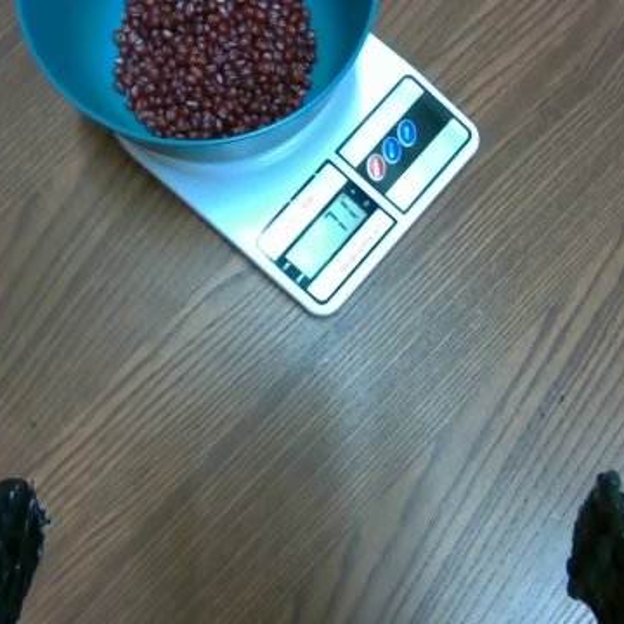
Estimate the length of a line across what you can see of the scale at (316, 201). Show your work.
Physical span ~ 15.1 cm
Edge pixels: (221, 233), (385, 47)
Apparent span = sqrt((385 - 221)**2 + (233 - 47)**2) = 248 px
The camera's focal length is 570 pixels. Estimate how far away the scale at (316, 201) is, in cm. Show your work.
Depth = focal length * physical span / apparent span = 570 * 15.1 / 248 = 34.7 cm
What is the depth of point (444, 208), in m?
0.351
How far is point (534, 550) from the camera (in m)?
0.327
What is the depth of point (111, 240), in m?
0.342
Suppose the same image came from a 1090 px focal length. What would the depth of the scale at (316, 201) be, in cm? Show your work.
Depth = focal length * physical span / apparent span = 1090 * 15.1 / 248 = 66.4 cm
